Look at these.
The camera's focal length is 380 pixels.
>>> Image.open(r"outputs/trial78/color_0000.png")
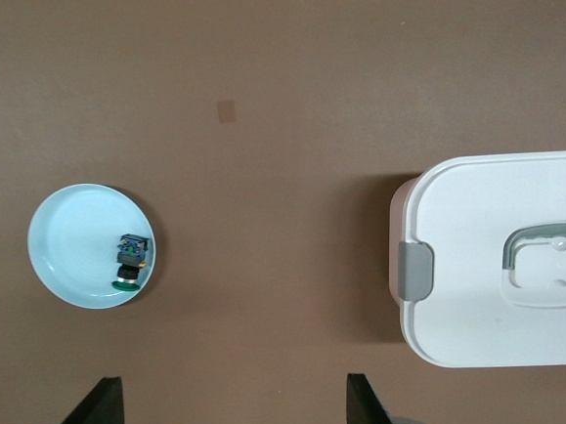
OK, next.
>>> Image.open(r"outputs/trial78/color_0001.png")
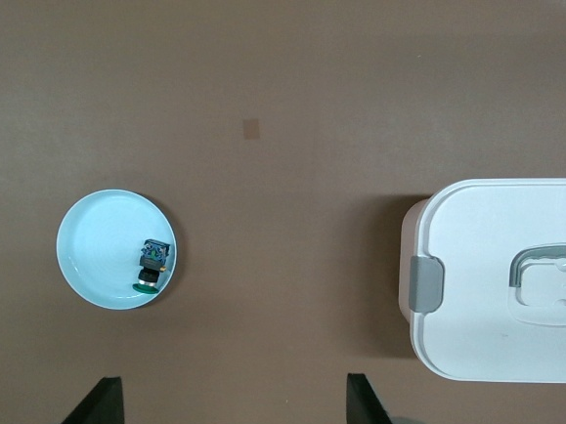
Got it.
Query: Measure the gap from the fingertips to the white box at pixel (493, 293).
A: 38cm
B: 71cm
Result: A
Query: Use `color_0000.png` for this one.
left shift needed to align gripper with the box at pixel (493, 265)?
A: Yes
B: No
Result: B
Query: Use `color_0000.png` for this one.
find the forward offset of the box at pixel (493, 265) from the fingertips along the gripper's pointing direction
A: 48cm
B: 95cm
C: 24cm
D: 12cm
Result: C
